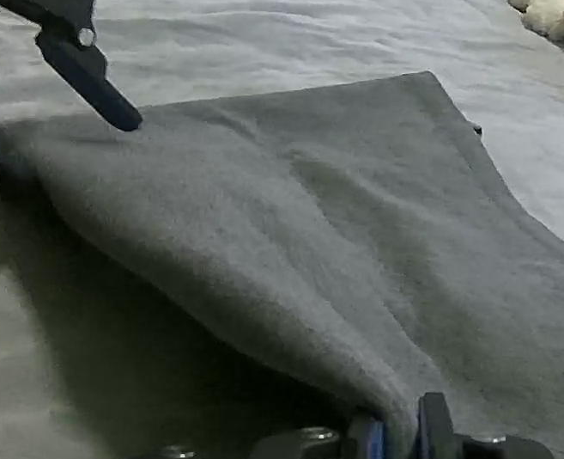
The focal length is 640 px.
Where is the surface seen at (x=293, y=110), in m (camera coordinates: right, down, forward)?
(0.005, -0.064, 0.345)

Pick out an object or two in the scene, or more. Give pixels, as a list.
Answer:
- grey cloth (366, 231)

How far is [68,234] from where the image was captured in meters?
0.27

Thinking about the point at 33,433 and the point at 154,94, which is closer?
the point at 33,433

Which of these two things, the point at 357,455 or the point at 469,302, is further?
the point at 469,302

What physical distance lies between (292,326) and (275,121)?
0.651 ft

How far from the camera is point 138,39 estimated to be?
399mm

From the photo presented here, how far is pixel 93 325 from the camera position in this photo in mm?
238

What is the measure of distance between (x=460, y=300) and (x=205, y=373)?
4.31 inches

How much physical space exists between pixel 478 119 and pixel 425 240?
0.642 feet

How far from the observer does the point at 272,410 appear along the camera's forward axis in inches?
8.73

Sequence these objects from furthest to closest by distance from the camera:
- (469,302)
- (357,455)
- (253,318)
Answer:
(469,302)
(253,318)
(357,455)

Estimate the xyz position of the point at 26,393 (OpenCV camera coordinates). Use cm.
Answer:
(-9.3, 5.6, 21.2)

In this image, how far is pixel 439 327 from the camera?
25.0 cm

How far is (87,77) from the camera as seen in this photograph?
22.4 cm

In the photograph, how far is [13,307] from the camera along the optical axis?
0.24 m

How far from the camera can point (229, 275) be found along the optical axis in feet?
0.54

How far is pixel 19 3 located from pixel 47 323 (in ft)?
0.38
